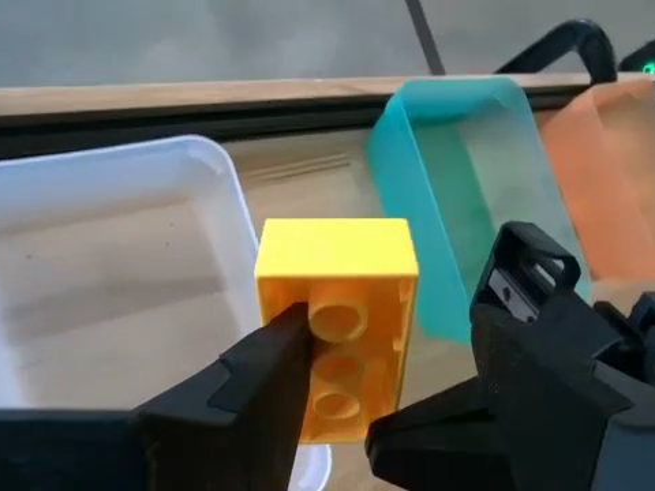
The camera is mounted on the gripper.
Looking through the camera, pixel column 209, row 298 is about 0.27 m away.
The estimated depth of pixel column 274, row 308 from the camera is 0.10 m.
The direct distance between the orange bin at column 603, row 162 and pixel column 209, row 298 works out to 0.36 m.
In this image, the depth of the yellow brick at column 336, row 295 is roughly 0.10 m.
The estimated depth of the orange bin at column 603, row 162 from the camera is 0.38 m.
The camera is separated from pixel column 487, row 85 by 0.33 m.
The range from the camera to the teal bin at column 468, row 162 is 0.39 m.
